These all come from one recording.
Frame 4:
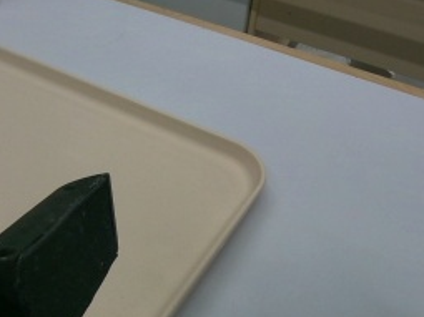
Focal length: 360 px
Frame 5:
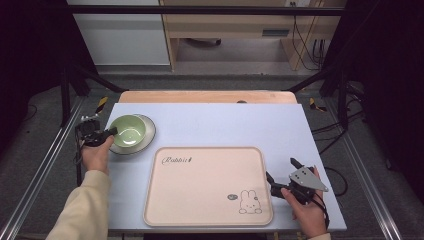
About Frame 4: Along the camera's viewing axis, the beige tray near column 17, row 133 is 234 mm out.
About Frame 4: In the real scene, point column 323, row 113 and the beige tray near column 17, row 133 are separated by 229 mm, point to point.
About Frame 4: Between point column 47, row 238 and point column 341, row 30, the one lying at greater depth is point column 341, row 30.
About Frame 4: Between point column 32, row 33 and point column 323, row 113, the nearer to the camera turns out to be point column 323, row 113.
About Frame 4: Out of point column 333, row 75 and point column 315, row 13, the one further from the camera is point column 315, row 13.
